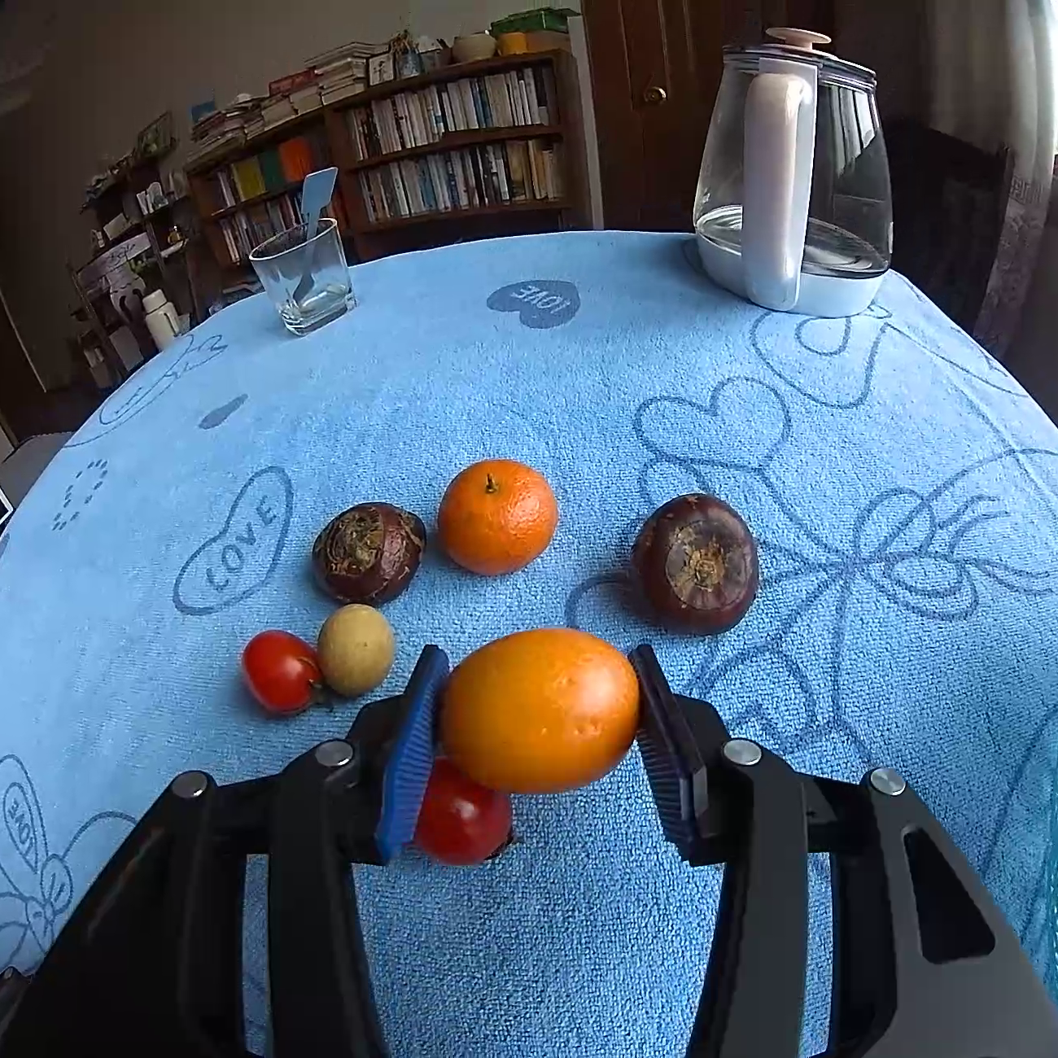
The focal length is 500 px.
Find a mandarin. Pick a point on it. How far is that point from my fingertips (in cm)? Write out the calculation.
Where the fingertips would meet: pixel (537, 670), depth ≈ 12.9 cm
Mandarin: pixel (499, 518), depth ≈ 15.5 cm
Ahead = object depth − fingertip depth = 15.5 − 12.9 = 2.6 cm
Right of the fingertips ≈ -1.1 cm
Down from the fingertips ≈ -4.1 cm
Total distance = √(ahead² + right² + down²) = √(2.6² + (-1.1)² + (-4.1)²) = 5.0 cm
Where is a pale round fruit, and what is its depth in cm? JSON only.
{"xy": [356, 649], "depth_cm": 13.9}
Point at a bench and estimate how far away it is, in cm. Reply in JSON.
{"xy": [621, 391], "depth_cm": 22.4}
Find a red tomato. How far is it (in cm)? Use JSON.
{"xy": [462, 810], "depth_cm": 10.2}
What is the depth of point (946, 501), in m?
0.164
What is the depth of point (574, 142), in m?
1.218
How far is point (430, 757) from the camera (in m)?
0.098
